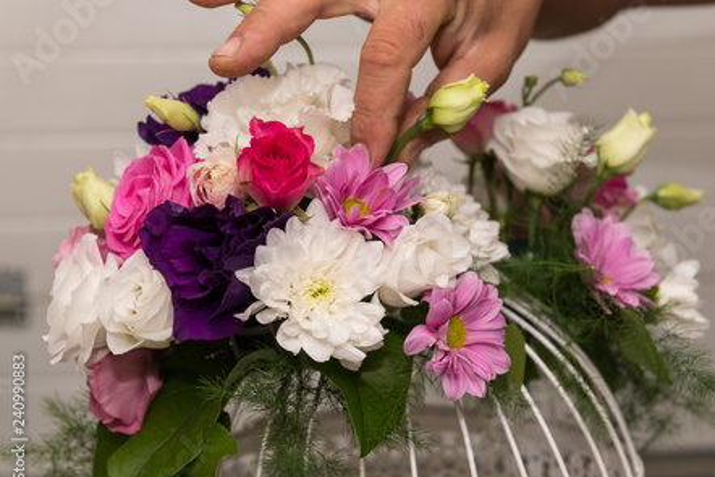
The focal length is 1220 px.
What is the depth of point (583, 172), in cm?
59.7
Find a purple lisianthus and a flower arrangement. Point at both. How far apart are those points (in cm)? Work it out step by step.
Purple lisianthus: pixel (206, 262), depth ≈ 47.7 cm
Flower arrangement: pixel (346, 285), depth ≈ 47.3 cm
Difference across the image ≈ 5.6 cm
Depth difference = 47.7 - 47.3 = 0.4 cm
Straight-line distance = √(difference across the image² + depth difference²) = √(5.6² + 0.4²) = 5.6 cm
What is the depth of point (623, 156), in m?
0.584
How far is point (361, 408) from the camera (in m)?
0.482
